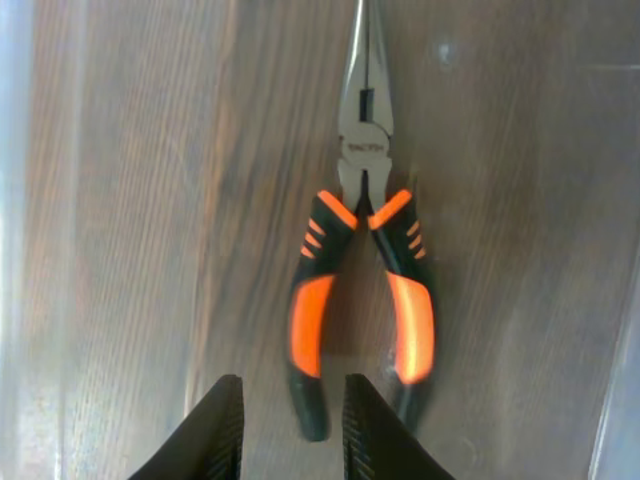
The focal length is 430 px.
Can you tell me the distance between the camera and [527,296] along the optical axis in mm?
176

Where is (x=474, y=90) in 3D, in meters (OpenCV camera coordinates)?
(0.058, -0.056, 0.167)

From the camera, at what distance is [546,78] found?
168mm

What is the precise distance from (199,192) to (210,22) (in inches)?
2.56

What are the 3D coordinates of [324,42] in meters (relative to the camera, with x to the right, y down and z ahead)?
(0.002, -0.075, 0.163)

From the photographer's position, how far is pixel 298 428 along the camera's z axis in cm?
17.8

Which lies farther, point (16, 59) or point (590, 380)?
point (590, 380)

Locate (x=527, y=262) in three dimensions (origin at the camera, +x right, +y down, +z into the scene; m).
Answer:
(0.080, 0.009, 0.174)

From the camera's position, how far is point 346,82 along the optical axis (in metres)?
0.17

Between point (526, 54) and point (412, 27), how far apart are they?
4.3 cm

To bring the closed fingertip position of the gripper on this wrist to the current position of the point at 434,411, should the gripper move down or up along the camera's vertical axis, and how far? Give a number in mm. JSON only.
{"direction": "down", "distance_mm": 35}

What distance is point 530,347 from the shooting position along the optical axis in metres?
0.18

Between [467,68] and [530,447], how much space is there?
152 mm

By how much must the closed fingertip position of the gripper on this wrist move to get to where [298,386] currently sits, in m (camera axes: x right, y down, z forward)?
(-0.001, 0.022, 0.073)

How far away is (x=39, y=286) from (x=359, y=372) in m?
0.14

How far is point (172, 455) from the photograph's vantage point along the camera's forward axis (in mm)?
60

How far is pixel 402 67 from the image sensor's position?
0.17 meters

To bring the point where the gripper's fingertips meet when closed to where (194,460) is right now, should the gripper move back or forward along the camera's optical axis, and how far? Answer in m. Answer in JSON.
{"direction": "back", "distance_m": 0.036}

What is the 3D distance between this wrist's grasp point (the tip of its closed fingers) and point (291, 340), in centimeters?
6.9

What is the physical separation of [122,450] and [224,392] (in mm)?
129

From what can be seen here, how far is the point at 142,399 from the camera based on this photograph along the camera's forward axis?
175 millimetres

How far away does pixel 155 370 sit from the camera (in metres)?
0.17

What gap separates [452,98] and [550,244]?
6.8 cm
